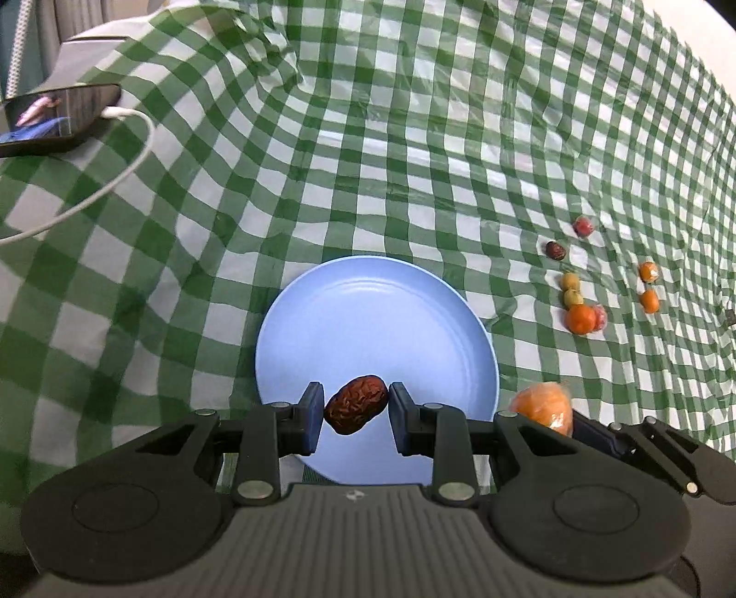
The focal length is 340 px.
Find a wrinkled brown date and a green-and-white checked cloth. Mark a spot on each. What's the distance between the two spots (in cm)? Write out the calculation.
Wrinkled brown date: pixel (361, 399), depth ≈ 14.1 cm
Green-and-white checked cloth: pixel (443, 135), depth ≈ 47.3 cm
Gap across the image ≈ 33.1 cm
Depth gap = 47.3 - 14.1 = 33.2 cm
Distance = sqrt(gap across the image^2 + depth gap^2) = sqrt(33.1^2 + 33.2^2) = 46.9 cm
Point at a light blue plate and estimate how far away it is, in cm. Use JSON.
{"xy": [356, 316], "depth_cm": 29.6}
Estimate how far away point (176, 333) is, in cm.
23.1
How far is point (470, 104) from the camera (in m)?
0.454
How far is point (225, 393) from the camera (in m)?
0.234
